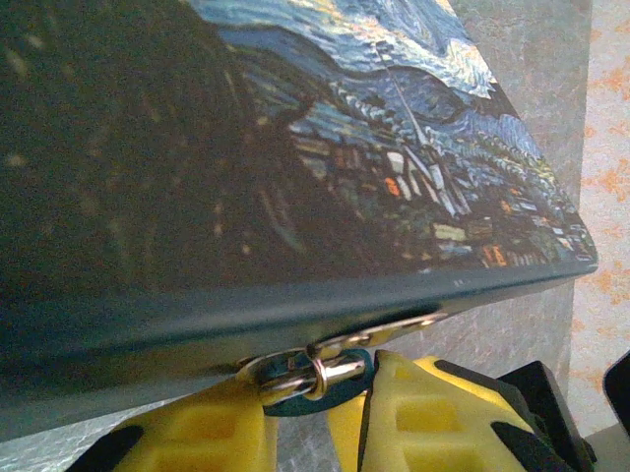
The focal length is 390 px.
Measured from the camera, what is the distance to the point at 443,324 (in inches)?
11.62

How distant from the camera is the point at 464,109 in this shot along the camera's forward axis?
94 mm

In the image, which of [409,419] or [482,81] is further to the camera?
[482,81]

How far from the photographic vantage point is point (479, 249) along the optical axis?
0.072 m

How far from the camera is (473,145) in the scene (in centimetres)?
8.9

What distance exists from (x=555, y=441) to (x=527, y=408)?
15mm

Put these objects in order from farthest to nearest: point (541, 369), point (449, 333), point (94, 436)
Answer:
point (449, 333), point (541, 369), point (94, 436)

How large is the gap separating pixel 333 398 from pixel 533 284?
4.8 cm

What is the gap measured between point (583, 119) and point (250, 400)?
604 mm

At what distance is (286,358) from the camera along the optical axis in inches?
2.78

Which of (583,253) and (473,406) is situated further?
(583,253)

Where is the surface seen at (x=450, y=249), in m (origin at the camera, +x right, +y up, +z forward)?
(0.024, -0.002, 0.067)

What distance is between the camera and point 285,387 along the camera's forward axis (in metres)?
0.068

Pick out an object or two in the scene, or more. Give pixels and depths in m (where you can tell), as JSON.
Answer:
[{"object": "painted tin", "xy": [295, 147], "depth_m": 0.058}, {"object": "padlock", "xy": [330, 390]}]

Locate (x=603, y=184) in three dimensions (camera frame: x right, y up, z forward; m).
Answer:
(0.419, 0.075, 0.546)

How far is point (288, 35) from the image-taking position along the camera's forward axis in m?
0.067

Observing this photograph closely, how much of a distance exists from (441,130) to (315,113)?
0.113 ft

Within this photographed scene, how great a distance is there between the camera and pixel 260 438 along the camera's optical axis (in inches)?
2.54
